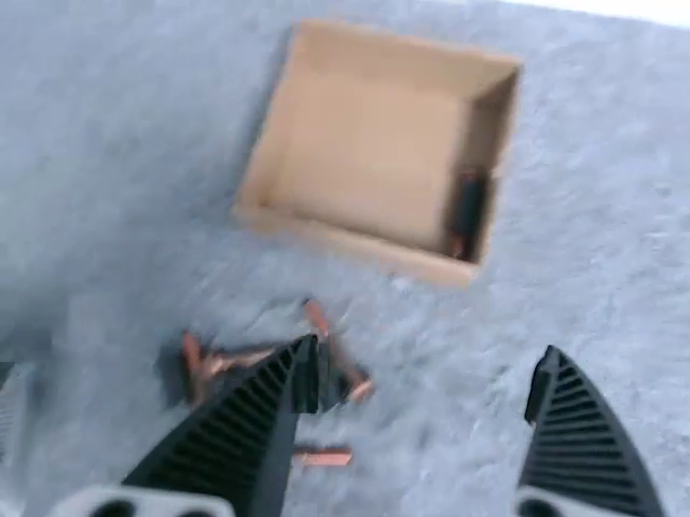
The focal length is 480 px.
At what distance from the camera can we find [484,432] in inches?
11.88

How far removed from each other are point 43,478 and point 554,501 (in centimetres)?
34.5

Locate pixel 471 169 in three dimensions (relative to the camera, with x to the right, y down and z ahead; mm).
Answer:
(82, -64, 348)

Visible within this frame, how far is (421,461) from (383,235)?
0.15 m

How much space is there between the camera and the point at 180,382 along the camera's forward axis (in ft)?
1.02

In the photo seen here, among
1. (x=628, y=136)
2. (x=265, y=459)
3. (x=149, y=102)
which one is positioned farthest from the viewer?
(x=149, y=102)

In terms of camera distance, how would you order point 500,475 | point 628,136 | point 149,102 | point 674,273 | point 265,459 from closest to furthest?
point 265,459 → point 500,475 → point 674,273 → point 628,136 → point 149,102

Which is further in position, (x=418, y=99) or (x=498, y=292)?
(x=418, y=99)

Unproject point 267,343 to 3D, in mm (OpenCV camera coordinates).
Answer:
(-59, 56, 323)

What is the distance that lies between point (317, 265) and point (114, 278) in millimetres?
142

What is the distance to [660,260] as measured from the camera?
1.066 ft

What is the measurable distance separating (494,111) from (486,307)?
0.15 m

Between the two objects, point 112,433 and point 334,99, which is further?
point 334,99

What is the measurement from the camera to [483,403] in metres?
0.31

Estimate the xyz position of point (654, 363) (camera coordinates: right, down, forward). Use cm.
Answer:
(18.8, 6.6, 30.8)

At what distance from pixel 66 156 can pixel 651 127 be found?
0.43m

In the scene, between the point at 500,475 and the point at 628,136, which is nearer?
the point at 500,475

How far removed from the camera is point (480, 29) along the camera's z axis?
38.1cm

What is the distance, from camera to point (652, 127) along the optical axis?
0.35 meters

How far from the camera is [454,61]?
1.075 ft

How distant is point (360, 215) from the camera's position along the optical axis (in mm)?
343

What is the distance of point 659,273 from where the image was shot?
323mm

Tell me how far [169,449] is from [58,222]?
0.33 m
